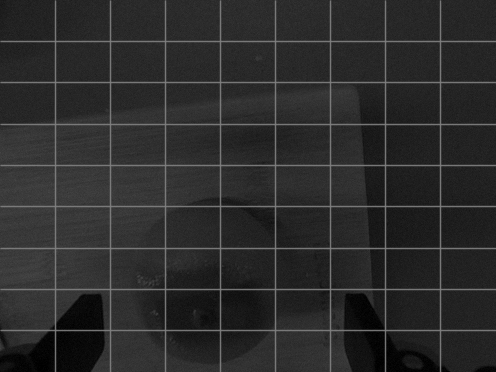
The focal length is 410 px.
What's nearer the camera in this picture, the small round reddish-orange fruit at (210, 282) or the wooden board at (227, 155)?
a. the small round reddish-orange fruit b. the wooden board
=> a
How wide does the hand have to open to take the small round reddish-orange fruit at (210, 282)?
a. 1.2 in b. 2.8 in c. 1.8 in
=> b
